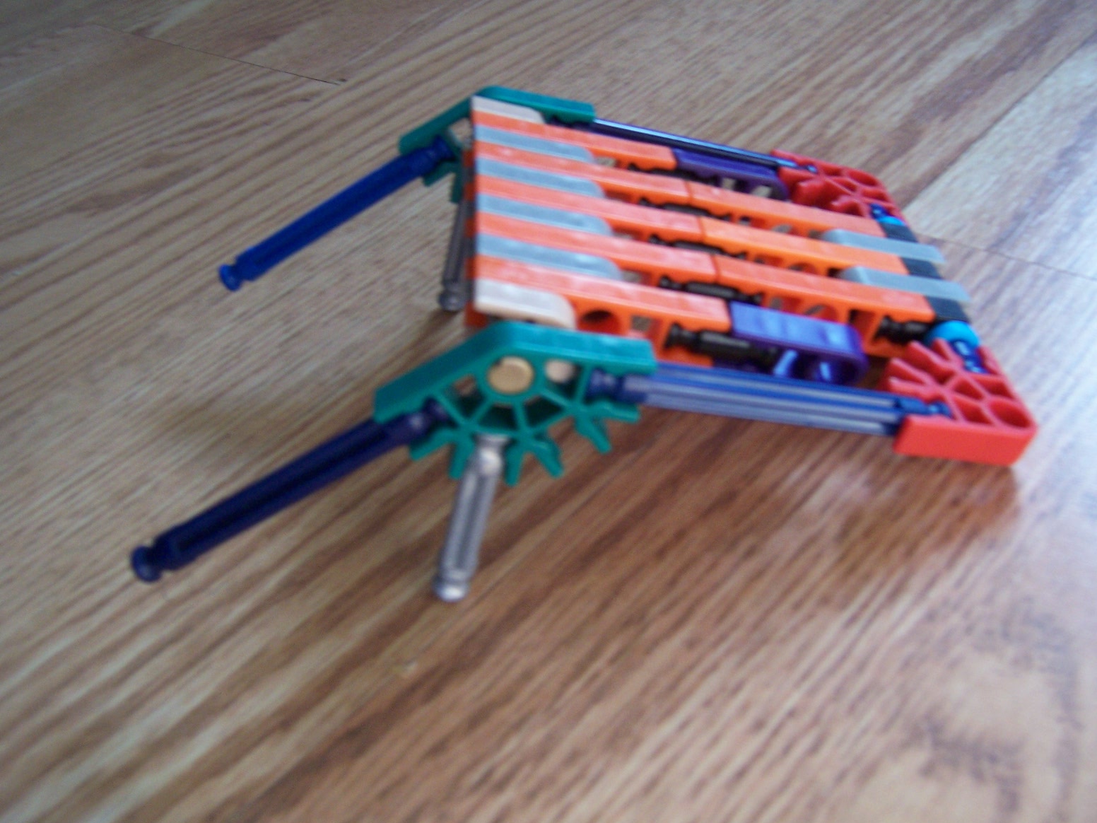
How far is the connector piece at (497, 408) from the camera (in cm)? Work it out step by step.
Edges: (379, 388), (637, 420)
Actual size ≈ 3.4 cm
Size in the image = √((637 − 379)² + (420 − 388)²) = 260 px
Focal length ≈ 1040 px
Depth = focal length × actual size ÷ size in the image = 1040 × 3.4 ÷ 260 = 13.6 cm
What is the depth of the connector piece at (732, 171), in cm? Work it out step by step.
Edges: (676, 163), (787, 187)
Actual size ≈ 2.1 cm
Size in the image = √((787 − 676)² + (187 − 163)²) = 114 px
Depth = focal length × actual size ÷ size in the image = 1040 × 2.1 ÷ 114 = 19.2 cm
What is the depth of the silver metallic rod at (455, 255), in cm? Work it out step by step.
Edges: (467, 202), (449, 312)
Actual size ≈ 2.2 cm
Size in the image = √((467 − 449)² + (312 − 202)²) = 111 px
Depth = focal length × actual size ÷ size in the image = 1040 × 2.2 ÷ 111 = 20.6 cm
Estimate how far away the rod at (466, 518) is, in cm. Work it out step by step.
Edges: (492, 435), (447, 601)
Actual size ≈ 2.6 cm
Size in the image = √((492 − 447)² + (601 − 435)²) = 172 px
Depth = focal length × actual size ÷ size in the image = 1040 × 2.6 ÷ 172 = 15.7 cm
